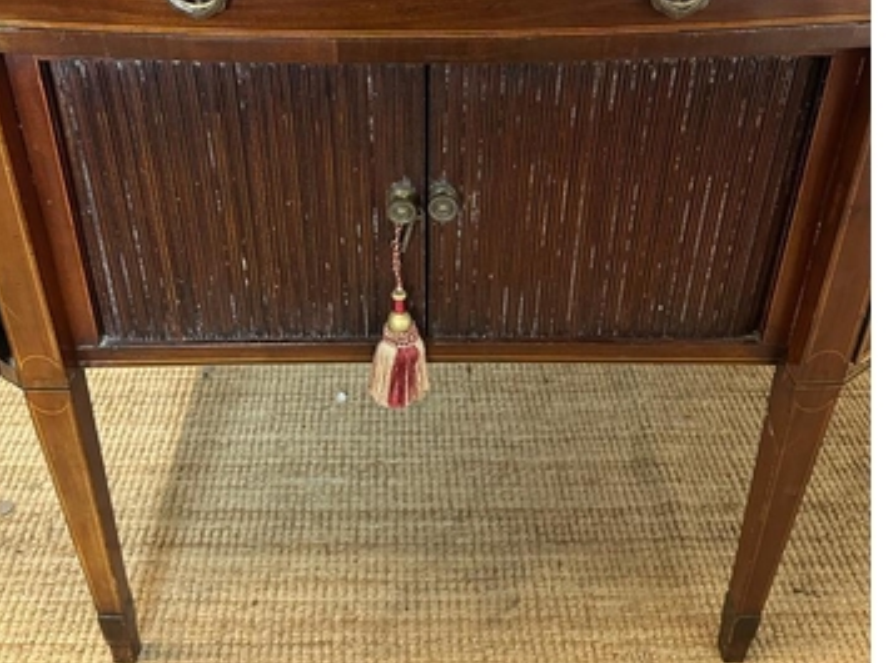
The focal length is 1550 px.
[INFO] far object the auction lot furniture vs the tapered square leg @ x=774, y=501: The tapered square leg.
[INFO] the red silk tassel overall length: 0.10 m.
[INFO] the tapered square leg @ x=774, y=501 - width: 0.04 m.
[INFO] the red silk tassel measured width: 0.04 m.
